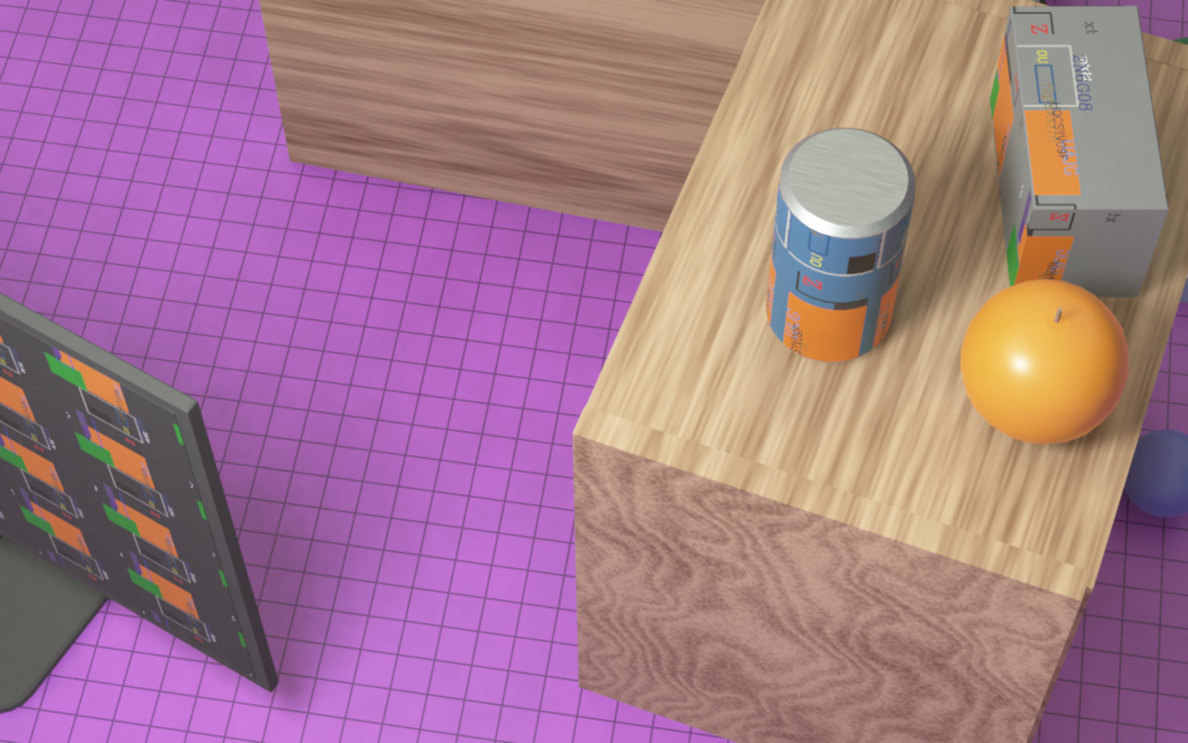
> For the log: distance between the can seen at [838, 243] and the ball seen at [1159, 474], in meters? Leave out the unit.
0.46
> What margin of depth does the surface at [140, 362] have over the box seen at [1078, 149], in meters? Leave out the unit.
0.41
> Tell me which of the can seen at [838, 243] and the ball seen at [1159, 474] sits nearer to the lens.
can
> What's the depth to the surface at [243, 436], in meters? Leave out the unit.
1.58
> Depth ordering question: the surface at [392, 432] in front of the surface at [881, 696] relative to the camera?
no
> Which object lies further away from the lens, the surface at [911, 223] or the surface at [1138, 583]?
surface at [1138, 583]
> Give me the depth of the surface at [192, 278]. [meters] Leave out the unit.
1.65
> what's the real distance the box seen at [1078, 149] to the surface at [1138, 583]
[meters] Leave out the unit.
0.42
